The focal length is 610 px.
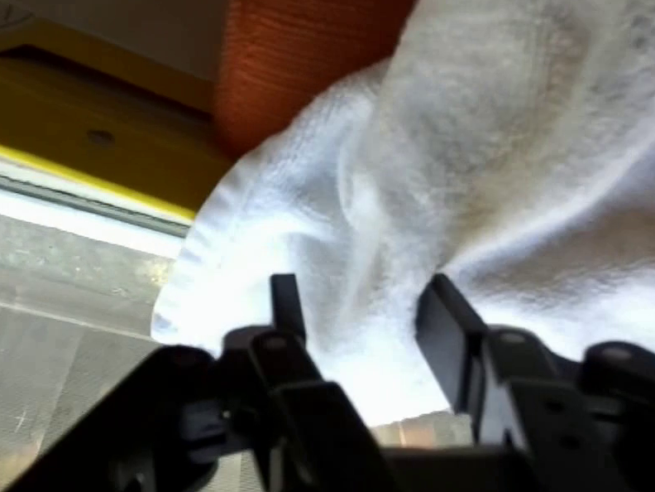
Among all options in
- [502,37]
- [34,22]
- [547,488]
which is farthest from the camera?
[34,22]

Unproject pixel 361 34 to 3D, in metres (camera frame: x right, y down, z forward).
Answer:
(0.011, -0.073, 0.211)

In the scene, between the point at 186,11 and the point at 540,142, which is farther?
the point at 186,11

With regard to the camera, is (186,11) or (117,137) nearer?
(117,137)

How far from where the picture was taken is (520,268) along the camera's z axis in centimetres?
18.5

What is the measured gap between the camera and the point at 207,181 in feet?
0.722

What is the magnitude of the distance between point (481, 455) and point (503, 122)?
10.2 cm

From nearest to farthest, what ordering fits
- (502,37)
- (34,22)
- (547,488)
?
(547,488) → (502,37) → (34,22)

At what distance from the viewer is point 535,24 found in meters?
0.165

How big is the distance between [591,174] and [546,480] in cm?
10.7

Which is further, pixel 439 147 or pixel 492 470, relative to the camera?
pixel 439 147

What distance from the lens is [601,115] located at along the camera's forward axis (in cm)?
16.7

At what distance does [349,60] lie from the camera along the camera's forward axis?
214 mm

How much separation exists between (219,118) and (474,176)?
103 mm

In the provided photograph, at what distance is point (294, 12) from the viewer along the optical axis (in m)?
0.207

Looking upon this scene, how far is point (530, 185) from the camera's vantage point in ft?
0.566

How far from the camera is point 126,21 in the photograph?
0.909 feet

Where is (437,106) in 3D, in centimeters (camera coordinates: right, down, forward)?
(3.0, -3.9, 17.4)

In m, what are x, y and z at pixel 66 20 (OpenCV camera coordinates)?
(-0.116, -0.101, 0.258)

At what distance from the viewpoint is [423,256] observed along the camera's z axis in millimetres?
171

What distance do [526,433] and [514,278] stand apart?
0.093 m

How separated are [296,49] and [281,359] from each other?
12.9 cm

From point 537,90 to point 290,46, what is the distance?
85 millimetres
